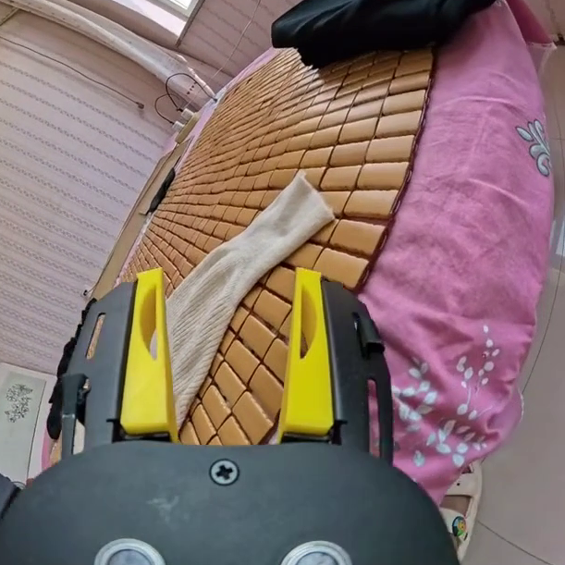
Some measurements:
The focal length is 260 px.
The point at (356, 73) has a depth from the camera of 23.1 cm.
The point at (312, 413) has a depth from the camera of 6.6 cm.
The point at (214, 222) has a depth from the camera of 34.1 cm.
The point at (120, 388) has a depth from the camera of 6.0 cm.
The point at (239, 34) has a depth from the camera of 99.9 cm.
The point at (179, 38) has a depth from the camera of 105.3 cm.
